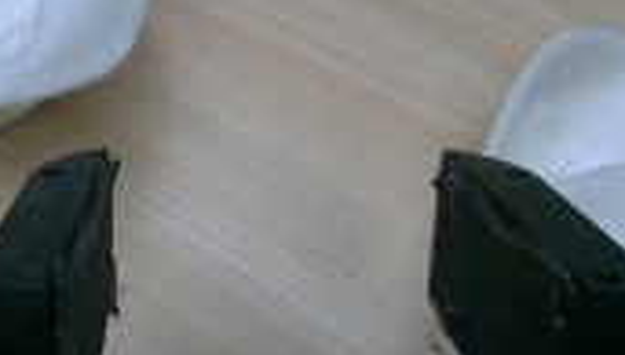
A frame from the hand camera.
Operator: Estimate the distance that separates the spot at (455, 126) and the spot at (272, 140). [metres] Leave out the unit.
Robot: 0.039
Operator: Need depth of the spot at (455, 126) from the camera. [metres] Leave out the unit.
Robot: 0.173
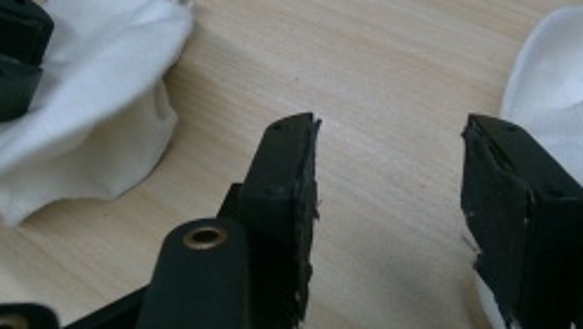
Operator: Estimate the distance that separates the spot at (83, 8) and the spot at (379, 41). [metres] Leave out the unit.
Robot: 0.102
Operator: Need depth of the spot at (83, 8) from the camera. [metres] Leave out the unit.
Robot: 0.179
